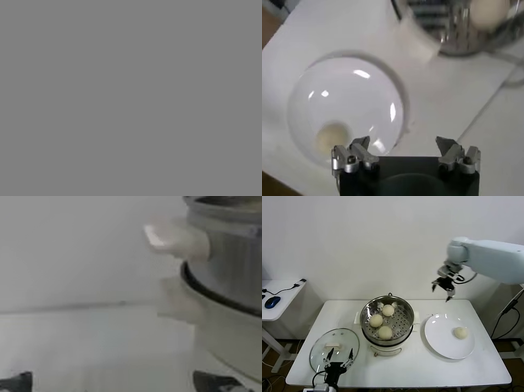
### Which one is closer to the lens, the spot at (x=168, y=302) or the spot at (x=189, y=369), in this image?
the spot at (x=168, y=302)

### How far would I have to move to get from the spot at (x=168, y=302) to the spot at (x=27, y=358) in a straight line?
about 0.266 m

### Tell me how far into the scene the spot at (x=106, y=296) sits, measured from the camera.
about 0.715 m

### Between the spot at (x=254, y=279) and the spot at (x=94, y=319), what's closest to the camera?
the spot at (x=254, y=279)

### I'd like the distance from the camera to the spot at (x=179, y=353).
about 0.545 m

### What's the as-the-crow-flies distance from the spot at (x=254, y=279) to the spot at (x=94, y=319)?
about 0.410 m

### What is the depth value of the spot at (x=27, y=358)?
about 0.549 m

